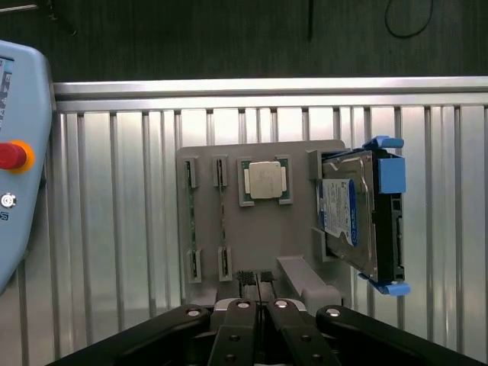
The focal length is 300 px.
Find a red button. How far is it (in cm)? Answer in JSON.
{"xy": [12, 154], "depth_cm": 31.4}
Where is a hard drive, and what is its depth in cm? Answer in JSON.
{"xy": [361, 187], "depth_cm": 24.0}
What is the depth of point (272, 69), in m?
1.213
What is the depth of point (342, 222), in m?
0.286
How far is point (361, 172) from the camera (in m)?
0.240
